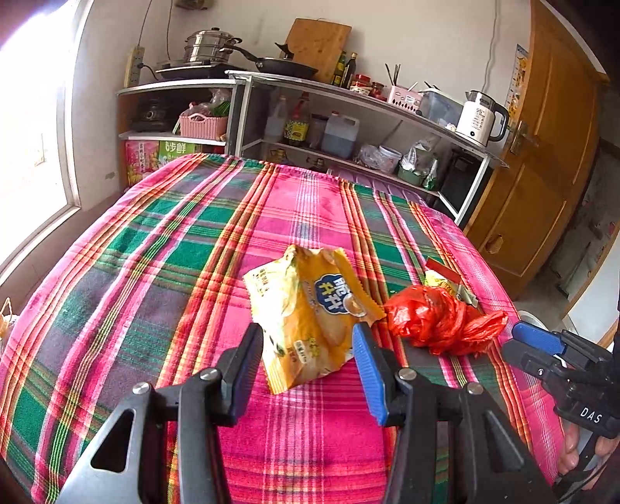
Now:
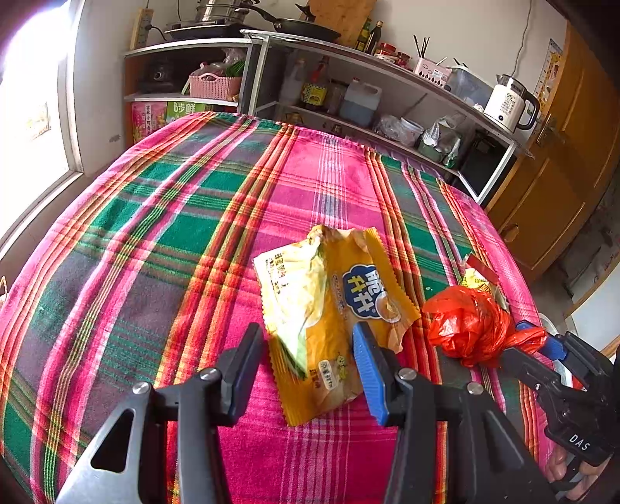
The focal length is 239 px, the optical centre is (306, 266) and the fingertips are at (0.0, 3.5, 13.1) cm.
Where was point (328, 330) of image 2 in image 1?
[300, 318]
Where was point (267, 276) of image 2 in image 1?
[254, 285]
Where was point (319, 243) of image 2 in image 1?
[293, 257]
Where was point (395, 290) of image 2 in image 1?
[359, 292]
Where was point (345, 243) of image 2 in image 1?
[316, 258]
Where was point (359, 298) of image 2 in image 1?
[329, 299]
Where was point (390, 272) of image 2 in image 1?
[355, 279]
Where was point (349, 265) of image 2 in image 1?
[320, 275]
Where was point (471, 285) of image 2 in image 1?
[432, 284]
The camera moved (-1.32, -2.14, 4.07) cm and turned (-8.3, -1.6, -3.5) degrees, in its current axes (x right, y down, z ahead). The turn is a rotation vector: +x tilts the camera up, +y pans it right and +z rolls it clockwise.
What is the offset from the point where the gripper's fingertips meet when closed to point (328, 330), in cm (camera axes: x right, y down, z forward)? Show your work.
Same point in image 1: (300, 318)
Lens distortion: small
Corrected for the turn = (300, 318) rotated by (8.3, 1.6, 3.5) degrees = (305, 282)
Parallax in y = 282 − 330 = -48 px
Pixels from centre = 282 − 266 = 16 px
Depth = (focal length × move down − pixels from centre × move ahead) ÷ parallax = (239 × (-2.14) − 16 × 4.07) ÷ (-48) = (-511.46 − 65.12) ÷ (-48) = -576.58 ÷ (-48) = 12.0 cm
Right of the camera = (x − centre x) × depth ÷ focal length = (328 − 306) × 12.0 ÷ 239 = 1.1 cm
Down from the camera = (y − centre y) × depth ÷ focal length = (330 − 266) × 12.0 ÷ 239 = 3.2 cm
From the fingertips = (right, down, depth) − fingertips = (1.1, 3.2, 12.0) − (0.0, 3.5, 13.1) = (1.1, -0.3, -1.1) cm
Is that point where the fingertips would close? yes
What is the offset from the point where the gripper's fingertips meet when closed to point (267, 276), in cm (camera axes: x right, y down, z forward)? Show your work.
Same point in image 1: (254, 285)
Lens distortion: small
Corrected for the turn = (254, 285) rotated by (8.3, 1.6, 3.5) degrees = (261, 247)
Parallax in y = 247 − 276 = -29 px
Pixels from centre = 247 − 266 = -19 px
Depth = (focal length × move down − pixels from centre × move ahead) ÷ parallax = (239 × (-2.14) − (-19) × 4.07) ÷ (-29) = (-511.46 − (-77.33)) ÷ (-29) = -434.13 ÷ (-29) = 15.0 cm
Right of the camera = (x − centre x) × depth ÷ focal length = (267 − 306) × 15.0 ÷ 239 = -2.4 cm
Down from the camera = (y − centre y) × depth ÷ focal length = (276 − 266) × 15.0 ÷ 239 = 0.6 cm
From the fingertips = (right, down, depth) − fingertips = (-2.4, 0.6, 15.0) − (0.0, 3.5, 13.1) = (-2.4, -2.9, 1.9) cm
Is that point where the fingertips would close? no
